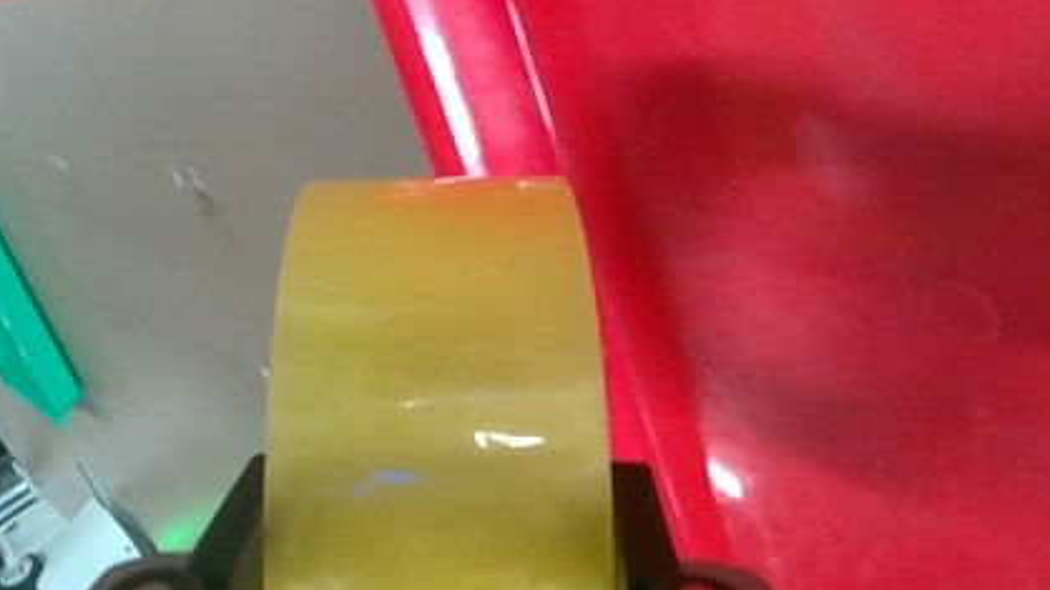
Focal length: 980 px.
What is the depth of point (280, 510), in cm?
13.7
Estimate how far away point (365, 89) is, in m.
0.34
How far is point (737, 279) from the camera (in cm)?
25.8
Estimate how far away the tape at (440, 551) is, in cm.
14.2
